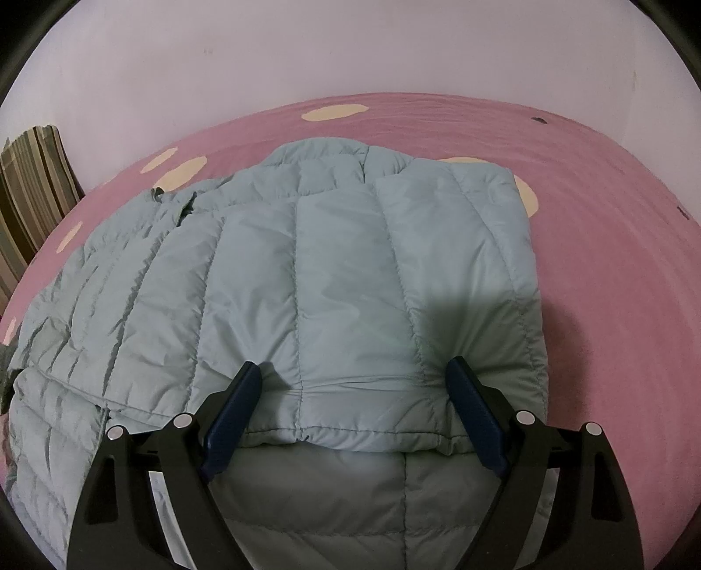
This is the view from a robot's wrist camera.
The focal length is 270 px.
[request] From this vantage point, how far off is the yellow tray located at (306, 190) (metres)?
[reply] Yellow tray not visible
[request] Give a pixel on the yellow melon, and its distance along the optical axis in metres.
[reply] Yellow melon not visible
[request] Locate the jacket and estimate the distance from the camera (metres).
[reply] (307, 263), 0.131 m
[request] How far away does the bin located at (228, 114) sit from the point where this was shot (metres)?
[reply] Bin not found
